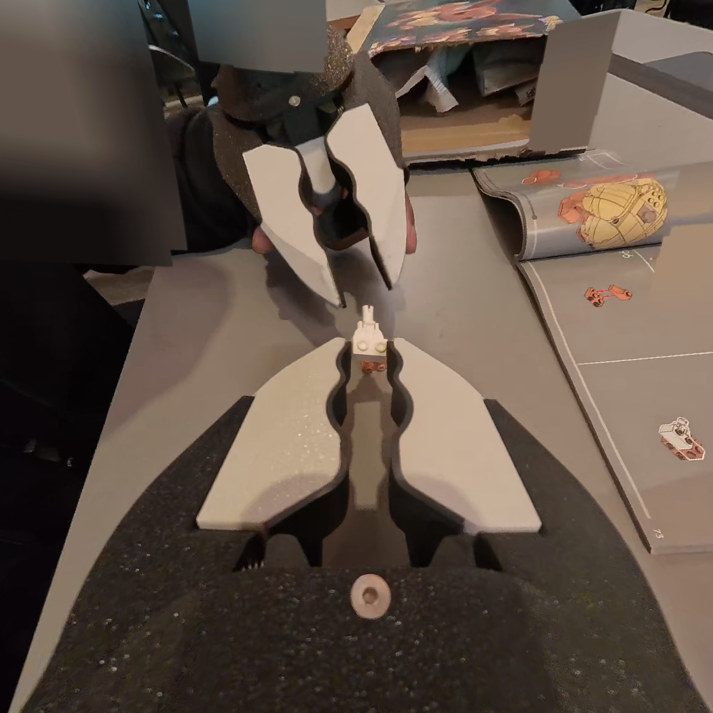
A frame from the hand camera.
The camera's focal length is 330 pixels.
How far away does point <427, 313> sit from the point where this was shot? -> around 23.3 cm
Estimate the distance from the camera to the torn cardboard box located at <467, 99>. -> around 44.6 cm
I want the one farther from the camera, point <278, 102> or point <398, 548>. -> point <278, 102>
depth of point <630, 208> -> around 21.4 cm
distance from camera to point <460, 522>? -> around 6.2 cm
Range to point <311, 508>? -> around 6.7 cm
